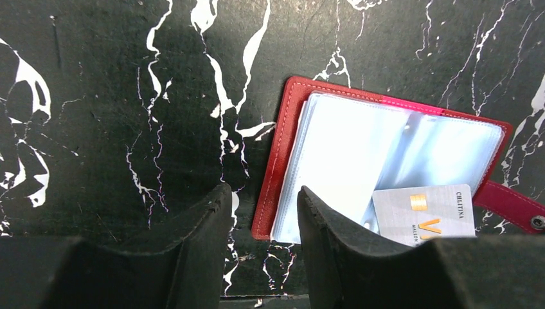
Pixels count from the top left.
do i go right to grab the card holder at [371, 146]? Yes.
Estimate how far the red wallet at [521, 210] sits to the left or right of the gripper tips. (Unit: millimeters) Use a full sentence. Seen from the wrist camera, the red wallet at [521, 210] is offset from the fingertips by 179 millimeters right.
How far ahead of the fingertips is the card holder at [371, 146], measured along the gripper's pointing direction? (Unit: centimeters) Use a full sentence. The approach-axis offset between the TCP and the card holder at [371, 146] is 3.2 centimeters.
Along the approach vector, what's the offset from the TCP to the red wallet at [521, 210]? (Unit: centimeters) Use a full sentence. The approach-axis offset between the TCP and the red wallet at [521, 210] is 1.1 centimeters.
